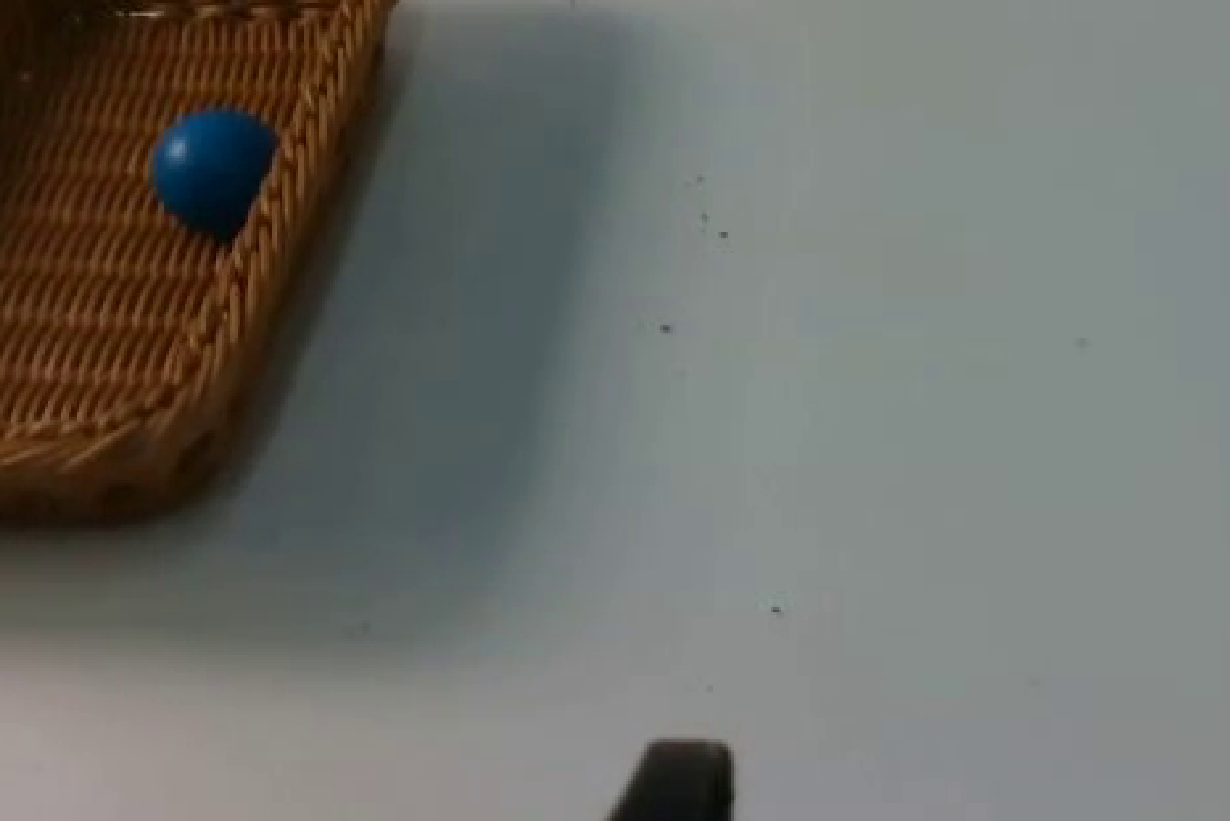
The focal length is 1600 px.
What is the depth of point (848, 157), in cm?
59.0
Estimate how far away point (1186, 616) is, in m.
0.453
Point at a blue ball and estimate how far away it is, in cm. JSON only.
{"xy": [212, 157], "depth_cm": 52.8}
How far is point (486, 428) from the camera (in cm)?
51.0
